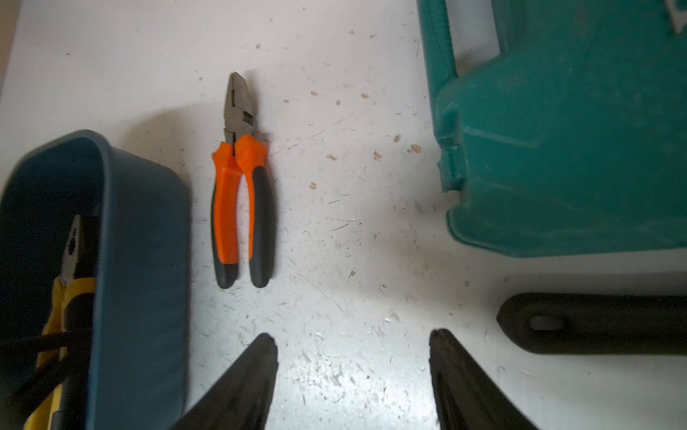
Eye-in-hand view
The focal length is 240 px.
The Euclidean distance from the orange pliers at (238, 159) to the box at (140, 260) measures 9.7 centimetres.
The real-world distance between the spot at pixel (237, 88) and the spot at pixel (330, 28) is approximately 8.8 centimetres.
Straight-line distance, the case at (557, 148) to the spot at pixel (601, 415): 12.4 centimetres.
The camera sees the table at (353, 242) at a depth of 16.5 centimetres.
